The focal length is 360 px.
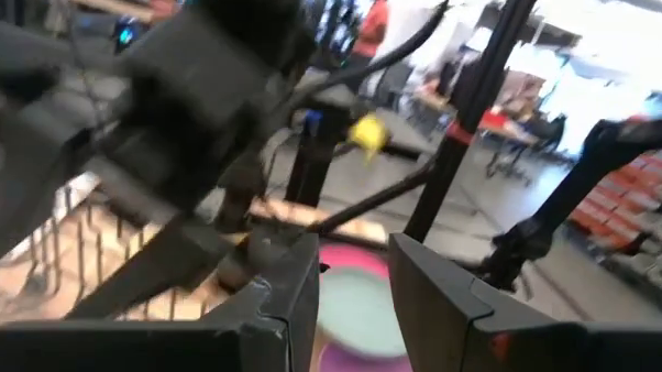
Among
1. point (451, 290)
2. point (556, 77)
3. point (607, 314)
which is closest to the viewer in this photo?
point (451, 290)

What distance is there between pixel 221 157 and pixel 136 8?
2.208m

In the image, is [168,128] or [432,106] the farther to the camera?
[432,106]

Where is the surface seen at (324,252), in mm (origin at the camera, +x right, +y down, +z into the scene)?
(-12, 129, 691)

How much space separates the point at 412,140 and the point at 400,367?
92.3 centimetres

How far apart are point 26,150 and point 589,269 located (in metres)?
3.681

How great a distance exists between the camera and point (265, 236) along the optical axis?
2.212 ft

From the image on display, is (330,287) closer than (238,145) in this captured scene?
No

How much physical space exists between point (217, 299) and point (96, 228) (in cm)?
25.0

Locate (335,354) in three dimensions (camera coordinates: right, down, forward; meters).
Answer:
(0.007, 0.233, 0.489)

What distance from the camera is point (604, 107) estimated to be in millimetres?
3981

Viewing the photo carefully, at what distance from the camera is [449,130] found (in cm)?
64.2

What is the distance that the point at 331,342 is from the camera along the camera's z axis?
1.650 ft

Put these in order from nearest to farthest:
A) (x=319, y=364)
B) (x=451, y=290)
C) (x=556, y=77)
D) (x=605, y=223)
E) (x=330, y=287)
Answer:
1. (x=451, y=290)
2. (x=319, y=364)
3. (x=330, y=287)
4. (x=605, y=223)
5. (x=556, y=77)

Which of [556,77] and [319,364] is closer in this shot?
[319,364]

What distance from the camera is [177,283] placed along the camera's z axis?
0.519ft

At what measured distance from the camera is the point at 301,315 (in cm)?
6.9

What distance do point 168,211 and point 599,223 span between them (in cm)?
399.5

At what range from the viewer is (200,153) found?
171 millimetres

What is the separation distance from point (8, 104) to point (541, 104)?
4.813 metres

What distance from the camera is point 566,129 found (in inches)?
163.73

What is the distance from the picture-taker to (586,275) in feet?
9.214

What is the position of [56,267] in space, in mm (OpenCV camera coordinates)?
(-380, 114, 482)
